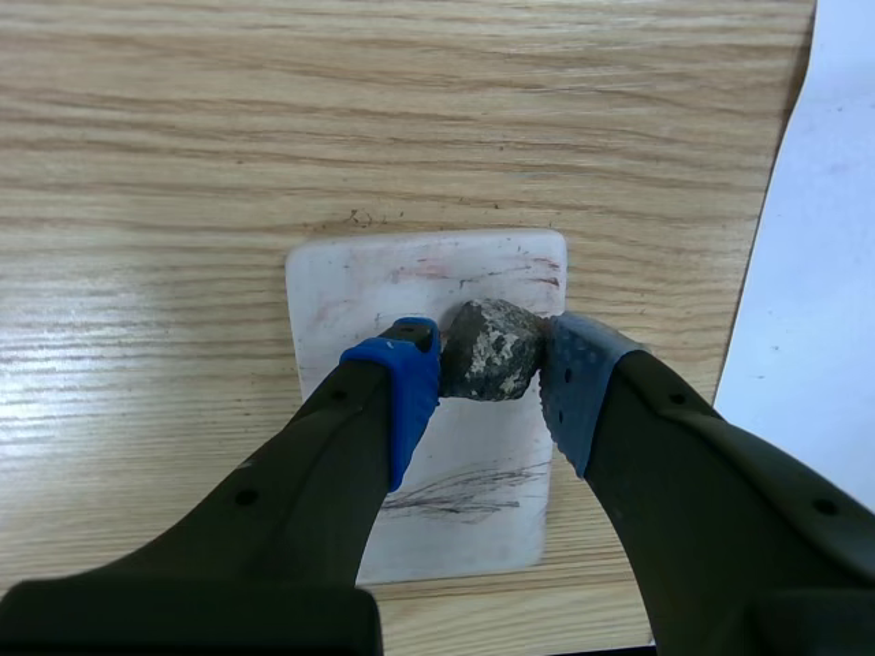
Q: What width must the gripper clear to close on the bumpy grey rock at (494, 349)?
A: 2.3 centimeters
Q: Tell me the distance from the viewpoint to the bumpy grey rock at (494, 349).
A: The bumpy grey rock at (494, 349) sits about 12.4 centimeters away.
